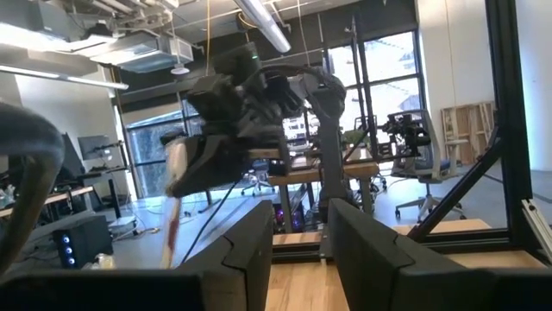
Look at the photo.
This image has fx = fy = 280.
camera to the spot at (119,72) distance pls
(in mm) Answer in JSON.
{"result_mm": 4989}
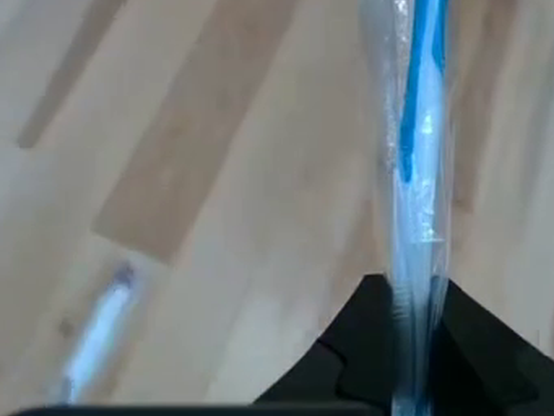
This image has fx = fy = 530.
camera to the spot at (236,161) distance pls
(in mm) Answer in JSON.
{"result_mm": 325}
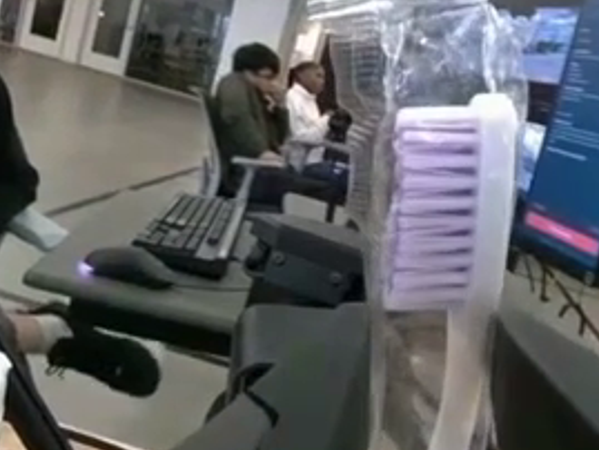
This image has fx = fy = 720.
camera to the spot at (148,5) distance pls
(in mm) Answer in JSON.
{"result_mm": 5278}
